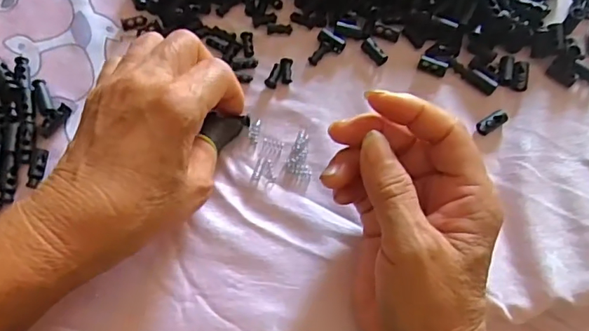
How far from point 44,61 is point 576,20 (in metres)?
0.350

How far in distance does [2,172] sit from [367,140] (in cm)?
22.2

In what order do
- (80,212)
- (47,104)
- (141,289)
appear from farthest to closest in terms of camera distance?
(47,104) → (141,289) → (80,212)

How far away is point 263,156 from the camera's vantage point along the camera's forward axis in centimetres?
32.0

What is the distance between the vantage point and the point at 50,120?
1.068ft

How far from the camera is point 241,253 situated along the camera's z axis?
299 millimetres

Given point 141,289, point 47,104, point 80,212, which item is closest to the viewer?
point 80,212

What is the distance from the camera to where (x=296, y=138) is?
1.059 feet

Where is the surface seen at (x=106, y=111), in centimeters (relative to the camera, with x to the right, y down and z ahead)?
(-9.3, -2.7, 25.5)

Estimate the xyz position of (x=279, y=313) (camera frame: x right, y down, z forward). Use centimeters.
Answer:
(-0.8, 8.3, 28.8)

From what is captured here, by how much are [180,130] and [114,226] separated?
0.055 meters

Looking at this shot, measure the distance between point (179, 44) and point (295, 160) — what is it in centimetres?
9.6

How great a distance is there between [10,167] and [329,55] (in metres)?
0.211

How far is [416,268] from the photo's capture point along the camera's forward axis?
22.6 centimetres

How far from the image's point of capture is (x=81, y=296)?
11.64 inches

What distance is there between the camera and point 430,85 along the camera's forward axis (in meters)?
0.334

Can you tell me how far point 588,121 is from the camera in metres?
0.323

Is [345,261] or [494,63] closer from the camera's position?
[345,261]

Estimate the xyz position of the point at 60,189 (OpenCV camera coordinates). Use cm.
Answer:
(-11.0, 1.1, 24.2)

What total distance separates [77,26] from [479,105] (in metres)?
0.273

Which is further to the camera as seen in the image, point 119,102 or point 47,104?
point 47,104

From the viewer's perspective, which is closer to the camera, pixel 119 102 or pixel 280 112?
pixel 119 102

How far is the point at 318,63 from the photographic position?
0.341 metres
